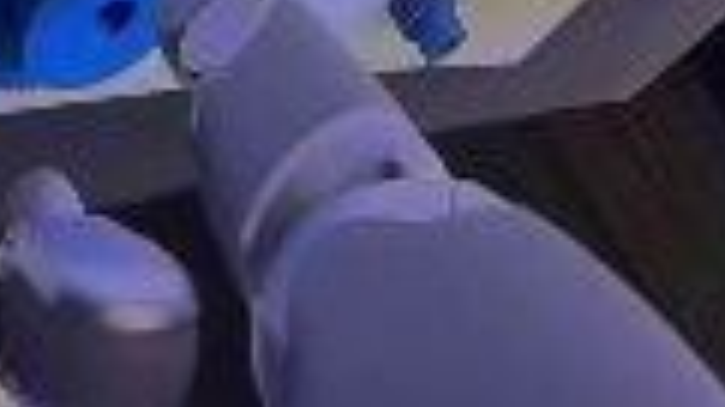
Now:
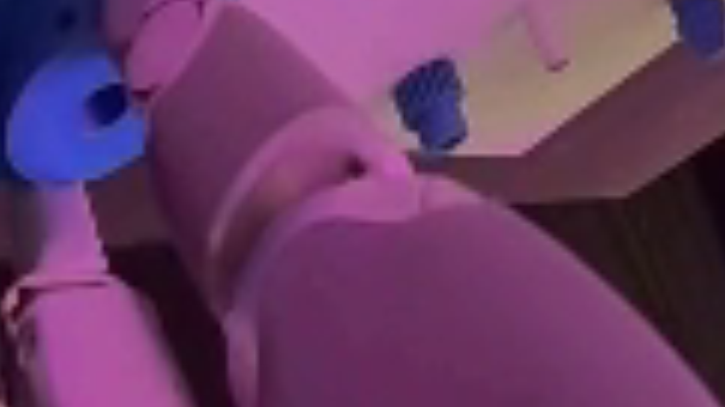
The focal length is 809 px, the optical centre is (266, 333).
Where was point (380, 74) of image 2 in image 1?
out of view
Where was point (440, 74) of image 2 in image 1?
out of view
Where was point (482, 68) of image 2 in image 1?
out of view
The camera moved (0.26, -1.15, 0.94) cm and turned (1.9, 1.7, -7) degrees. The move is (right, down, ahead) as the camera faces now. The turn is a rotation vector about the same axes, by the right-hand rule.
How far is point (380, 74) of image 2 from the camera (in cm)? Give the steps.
In image 1: out of view, so can't triangulate
Depth ≈ 23.4 cm
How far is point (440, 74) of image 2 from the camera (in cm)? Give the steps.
In image 1: out of view, so can't triangulate
Depth ≈ 24.0 cm
